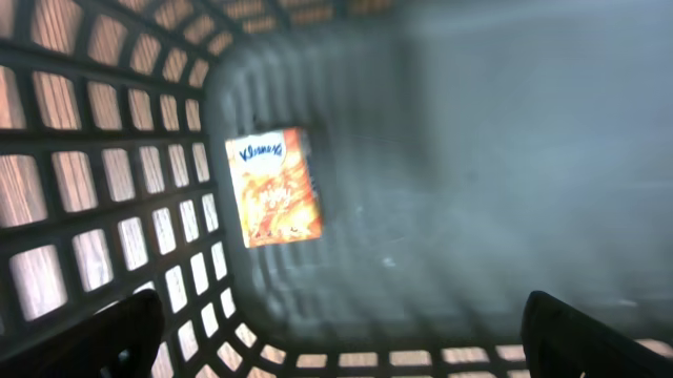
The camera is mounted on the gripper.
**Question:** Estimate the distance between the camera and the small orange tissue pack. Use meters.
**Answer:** 0.233

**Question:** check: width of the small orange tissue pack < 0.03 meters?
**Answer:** No.

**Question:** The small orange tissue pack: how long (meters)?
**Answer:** 0.076

